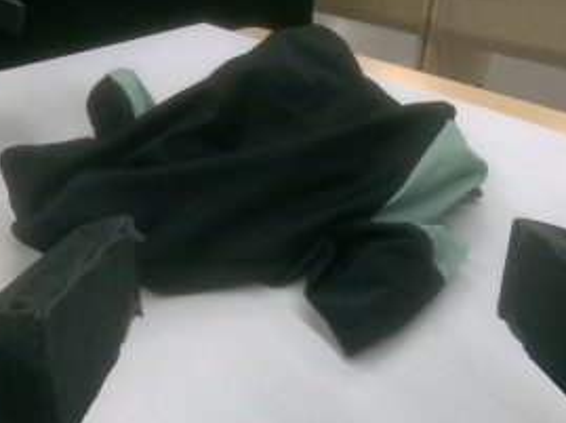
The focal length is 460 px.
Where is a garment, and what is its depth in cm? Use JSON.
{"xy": [257, 171], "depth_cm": 25.9}
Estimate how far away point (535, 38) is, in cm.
154.9
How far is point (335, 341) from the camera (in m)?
0.219
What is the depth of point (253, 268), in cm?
25.4
